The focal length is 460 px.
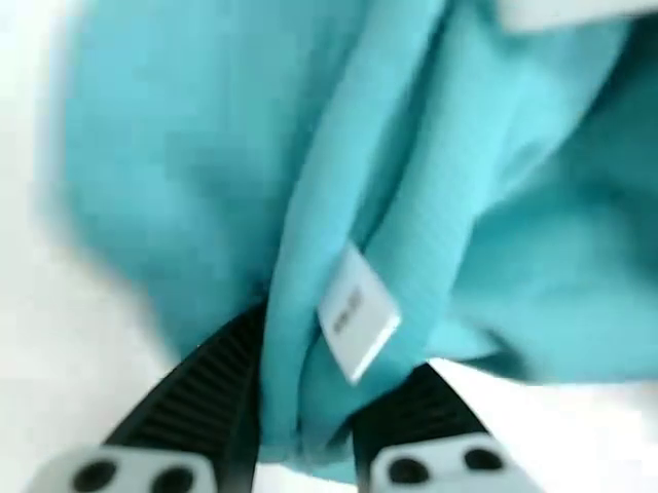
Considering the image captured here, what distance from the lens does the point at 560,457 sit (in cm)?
16.9

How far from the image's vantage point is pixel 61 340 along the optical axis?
6.17 inches

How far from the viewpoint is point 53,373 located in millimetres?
161

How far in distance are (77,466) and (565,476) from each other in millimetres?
169

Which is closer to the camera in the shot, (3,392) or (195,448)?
(195,448)

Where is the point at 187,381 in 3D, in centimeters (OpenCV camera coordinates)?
(-2.9, 2.8, 9.6)

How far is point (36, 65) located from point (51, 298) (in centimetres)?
7.1

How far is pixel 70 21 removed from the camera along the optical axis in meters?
0.121

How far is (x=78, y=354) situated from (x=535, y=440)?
6.35 inches

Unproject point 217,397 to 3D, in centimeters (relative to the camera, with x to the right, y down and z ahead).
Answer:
(-2.2, 3.0, 9.3)

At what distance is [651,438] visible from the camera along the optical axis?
0.164 m

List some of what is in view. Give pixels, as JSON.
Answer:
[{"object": "teal shirt", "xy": [309, 175]}]

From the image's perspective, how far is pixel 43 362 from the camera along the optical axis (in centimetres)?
15.9

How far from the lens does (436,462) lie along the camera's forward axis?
73 mm

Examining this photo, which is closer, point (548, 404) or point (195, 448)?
point (195, 448)

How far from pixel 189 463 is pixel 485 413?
121 millimetres

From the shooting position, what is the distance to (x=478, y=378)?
158 millimetres

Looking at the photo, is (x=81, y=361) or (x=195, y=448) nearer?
(x=195, y=448)
